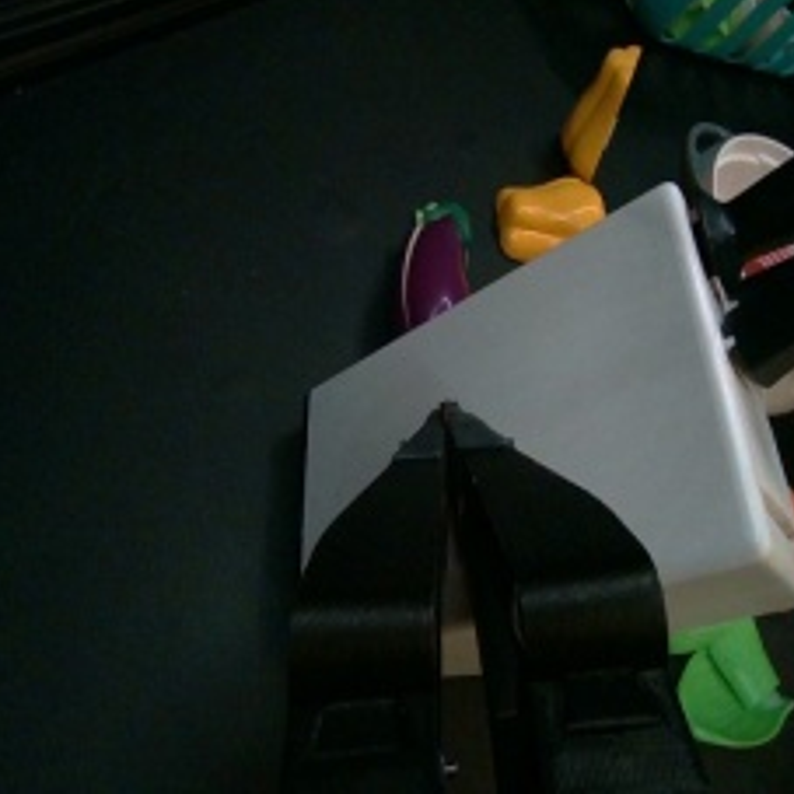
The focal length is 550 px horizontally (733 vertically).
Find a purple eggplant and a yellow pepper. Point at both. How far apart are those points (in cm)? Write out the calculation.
Purple eggplant: at (435, 260), depth ≈ 23.7 cm
Yellow pepper: at (547, 222), depth ≈ 28.8 cm
Gap in the image plane ≈ 6.3 cm
Depth gap = 28.8 - 23.7 = 5.1 cm
Total distance = √(gap in the image plane² + depth gap²) = √(6.3² + 5.1²) = 8.1 cm
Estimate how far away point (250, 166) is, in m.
0.263
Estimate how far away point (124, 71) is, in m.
0.260
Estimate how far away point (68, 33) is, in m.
0.253
